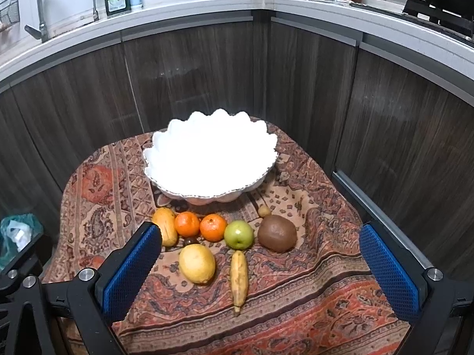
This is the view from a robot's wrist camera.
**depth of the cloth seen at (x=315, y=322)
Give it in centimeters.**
Around 26.8 centimeters

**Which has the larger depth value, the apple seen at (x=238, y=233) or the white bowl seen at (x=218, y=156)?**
The white bowl

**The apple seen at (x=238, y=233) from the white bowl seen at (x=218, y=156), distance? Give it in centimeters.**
Around 23.8 centimeters

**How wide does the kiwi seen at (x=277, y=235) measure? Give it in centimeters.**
Around 6.4 centimeters

